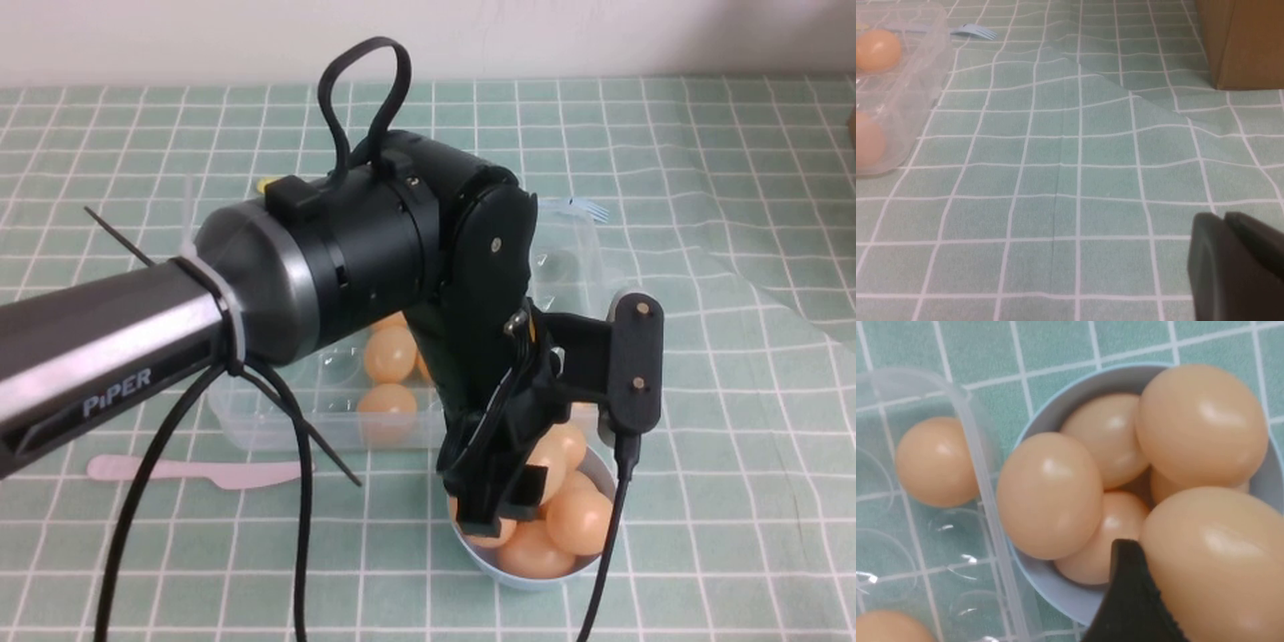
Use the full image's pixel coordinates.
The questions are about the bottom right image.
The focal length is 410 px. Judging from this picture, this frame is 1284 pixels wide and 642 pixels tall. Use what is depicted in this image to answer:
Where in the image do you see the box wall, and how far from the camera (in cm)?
(983, 494), 18.0 cm

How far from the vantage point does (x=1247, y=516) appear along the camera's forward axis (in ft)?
0.368

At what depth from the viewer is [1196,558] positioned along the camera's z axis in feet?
0.354

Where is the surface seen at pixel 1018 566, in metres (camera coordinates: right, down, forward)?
(-0.025, 0.038, 0.191)

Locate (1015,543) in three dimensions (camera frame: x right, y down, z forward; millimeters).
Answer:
(-23, 24, 168)

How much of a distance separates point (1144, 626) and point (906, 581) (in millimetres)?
210

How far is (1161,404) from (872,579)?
0.655 ft

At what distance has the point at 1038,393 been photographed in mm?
230

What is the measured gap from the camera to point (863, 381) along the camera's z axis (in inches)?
7.68

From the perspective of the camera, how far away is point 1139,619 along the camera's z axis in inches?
2.82

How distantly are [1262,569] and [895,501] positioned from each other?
0.666 feet

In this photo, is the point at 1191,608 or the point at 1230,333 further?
the point at 1230,333

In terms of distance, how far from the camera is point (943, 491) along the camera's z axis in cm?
19.5

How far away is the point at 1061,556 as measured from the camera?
168 millimetres

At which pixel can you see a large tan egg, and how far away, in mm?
[1220, 569], 105 mm

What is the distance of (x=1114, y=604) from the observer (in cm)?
7.8

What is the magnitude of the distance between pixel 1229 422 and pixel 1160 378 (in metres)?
0.031

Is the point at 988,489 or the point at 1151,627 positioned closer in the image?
the point at 1151,627

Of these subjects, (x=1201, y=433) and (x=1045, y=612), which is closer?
(x=1201, y=433)
